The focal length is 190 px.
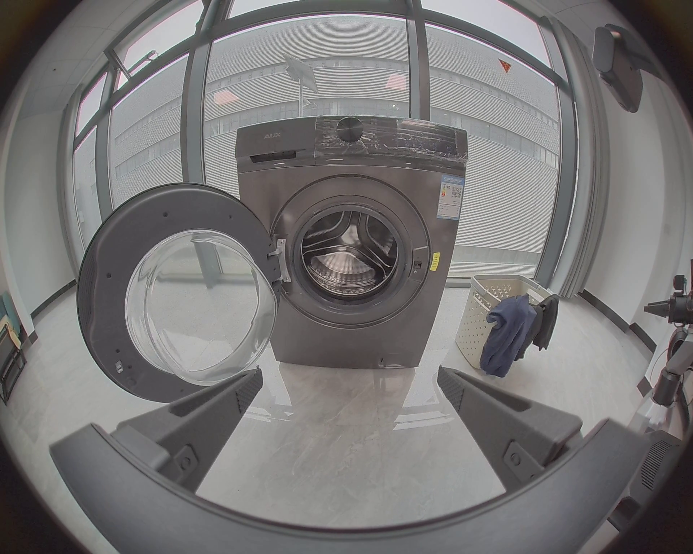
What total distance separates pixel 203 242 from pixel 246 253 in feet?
0.344

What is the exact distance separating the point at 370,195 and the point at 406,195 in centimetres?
8.9

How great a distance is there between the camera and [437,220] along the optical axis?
447mm

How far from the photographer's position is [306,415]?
54.2cm

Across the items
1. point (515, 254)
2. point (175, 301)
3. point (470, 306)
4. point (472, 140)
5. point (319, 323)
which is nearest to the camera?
point (175, 301)

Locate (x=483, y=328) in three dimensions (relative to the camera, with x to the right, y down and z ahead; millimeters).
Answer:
(544, 205, 622)

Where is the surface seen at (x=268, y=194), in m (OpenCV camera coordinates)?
(-0.201, -0.211, 0.439)

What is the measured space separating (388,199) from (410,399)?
676mm

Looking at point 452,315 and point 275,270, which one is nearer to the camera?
point 275,270

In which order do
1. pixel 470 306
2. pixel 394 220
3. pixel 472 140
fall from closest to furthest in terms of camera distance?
pixel 394 220
pixel 470 306
pixel 472 140

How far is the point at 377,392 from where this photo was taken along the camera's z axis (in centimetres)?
62.8

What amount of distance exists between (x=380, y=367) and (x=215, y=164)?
162.0 cm

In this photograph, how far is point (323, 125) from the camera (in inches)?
14.12

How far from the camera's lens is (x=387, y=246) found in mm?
545

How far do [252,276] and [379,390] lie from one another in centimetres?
60.0

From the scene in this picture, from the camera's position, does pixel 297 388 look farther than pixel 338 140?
Yes

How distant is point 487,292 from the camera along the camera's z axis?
59.8 cm

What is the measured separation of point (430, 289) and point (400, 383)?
406 millimetres

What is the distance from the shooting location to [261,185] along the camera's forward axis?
427 mm

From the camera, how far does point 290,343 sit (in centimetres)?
66.6

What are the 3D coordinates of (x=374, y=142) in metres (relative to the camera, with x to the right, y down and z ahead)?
(0.064, -0.307, 0.367)

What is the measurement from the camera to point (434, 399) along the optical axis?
583mm
